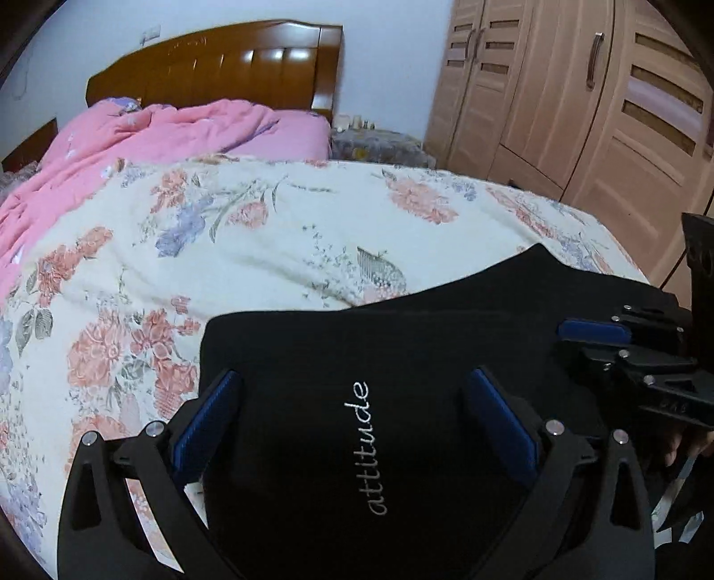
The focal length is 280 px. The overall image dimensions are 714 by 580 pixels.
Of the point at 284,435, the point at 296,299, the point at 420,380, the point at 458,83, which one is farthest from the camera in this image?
the point at 458,83

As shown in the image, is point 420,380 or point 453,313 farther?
point 453,313

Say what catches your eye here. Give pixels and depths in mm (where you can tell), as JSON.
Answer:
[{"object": "headboard", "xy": [214, 67]}, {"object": "black pants", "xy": [402, 357], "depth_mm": 126}, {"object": "wooden wardrobe", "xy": [580, 98]}, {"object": "bed", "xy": [268, 250], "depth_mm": 227}]

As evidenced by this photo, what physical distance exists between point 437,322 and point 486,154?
43.71 inches

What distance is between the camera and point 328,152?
37.72 inches

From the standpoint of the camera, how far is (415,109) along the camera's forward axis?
55.57 inches

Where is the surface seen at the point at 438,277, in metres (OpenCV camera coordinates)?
(0.070, -0.014, 0.230)

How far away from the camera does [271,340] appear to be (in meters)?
0.12

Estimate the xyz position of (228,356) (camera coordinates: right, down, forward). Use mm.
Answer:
(-59, 29, 114)

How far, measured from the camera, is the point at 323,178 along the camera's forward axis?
0.33 meters

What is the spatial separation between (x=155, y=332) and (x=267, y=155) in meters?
0.69

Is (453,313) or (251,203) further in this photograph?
(251,203)

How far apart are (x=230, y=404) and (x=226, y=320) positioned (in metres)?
0.05

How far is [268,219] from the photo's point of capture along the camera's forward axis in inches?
10.18

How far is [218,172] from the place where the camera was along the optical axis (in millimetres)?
334

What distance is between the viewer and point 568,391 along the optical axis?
0.12 meters

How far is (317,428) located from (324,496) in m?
0.03

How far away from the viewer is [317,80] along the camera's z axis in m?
1.16
